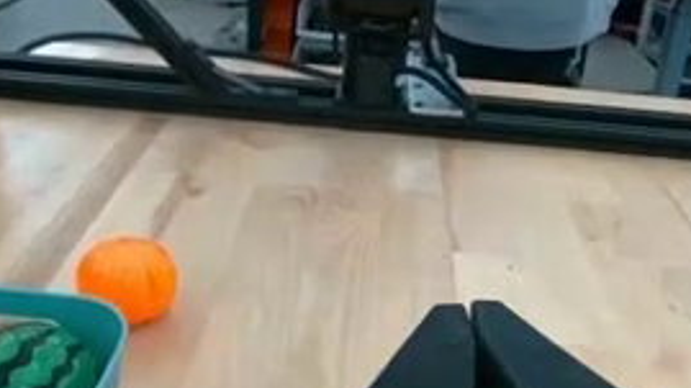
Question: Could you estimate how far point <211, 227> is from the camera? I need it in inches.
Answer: Point <211, 227> sits about 22 inches away.

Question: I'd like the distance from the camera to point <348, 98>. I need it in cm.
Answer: It's 73 centimeters away.

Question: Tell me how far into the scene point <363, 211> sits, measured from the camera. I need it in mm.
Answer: Depth: 583 millimeters.

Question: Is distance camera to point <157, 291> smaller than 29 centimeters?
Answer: Nope.

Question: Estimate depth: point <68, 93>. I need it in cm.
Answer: I'd say 73 centimeters.

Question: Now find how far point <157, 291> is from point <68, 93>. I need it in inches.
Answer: My estimate is 14 inches.

